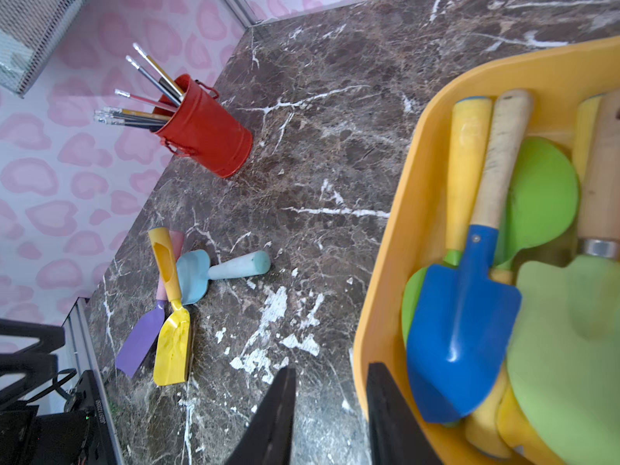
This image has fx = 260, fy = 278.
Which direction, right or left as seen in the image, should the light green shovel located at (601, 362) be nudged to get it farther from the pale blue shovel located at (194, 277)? right
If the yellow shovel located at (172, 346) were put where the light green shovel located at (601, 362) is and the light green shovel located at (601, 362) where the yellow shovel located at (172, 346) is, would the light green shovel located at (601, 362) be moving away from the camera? yes
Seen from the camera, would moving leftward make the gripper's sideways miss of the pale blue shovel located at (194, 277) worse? no
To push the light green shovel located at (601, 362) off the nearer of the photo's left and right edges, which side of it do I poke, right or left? left
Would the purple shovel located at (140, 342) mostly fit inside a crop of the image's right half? no
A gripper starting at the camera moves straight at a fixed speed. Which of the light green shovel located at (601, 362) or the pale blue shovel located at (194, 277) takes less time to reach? the light green shovel
